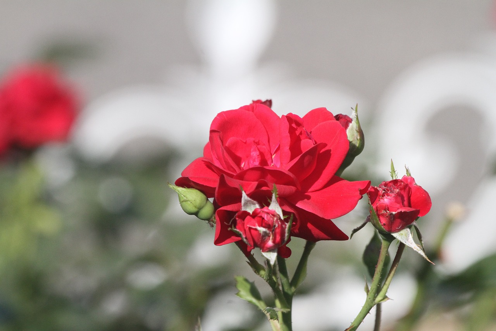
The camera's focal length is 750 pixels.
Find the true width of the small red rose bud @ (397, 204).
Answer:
About 0.9 inches
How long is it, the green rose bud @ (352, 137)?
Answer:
About 1.1 inches
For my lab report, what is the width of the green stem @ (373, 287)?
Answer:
About 0.1 inches
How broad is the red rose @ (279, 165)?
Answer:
About 2.6 inches
